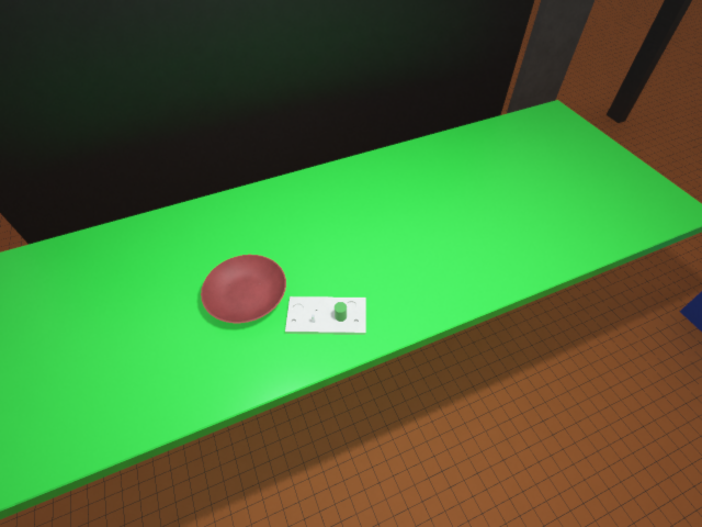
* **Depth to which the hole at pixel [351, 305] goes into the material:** 4 mm
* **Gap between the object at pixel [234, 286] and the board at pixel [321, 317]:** 16 mm
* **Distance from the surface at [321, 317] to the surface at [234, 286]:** 182 mm
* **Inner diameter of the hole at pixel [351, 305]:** 19 mm
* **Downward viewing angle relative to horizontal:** 51 deg
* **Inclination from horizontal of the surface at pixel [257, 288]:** 0 deg
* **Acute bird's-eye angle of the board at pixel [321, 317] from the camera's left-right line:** 1 deg
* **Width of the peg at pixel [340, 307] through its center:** 22 mm
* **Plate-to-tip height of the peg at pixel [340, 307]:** 30 mm
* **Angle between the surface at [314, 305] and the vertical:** 90 deg
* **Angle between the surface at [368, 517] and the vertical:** 90 deg
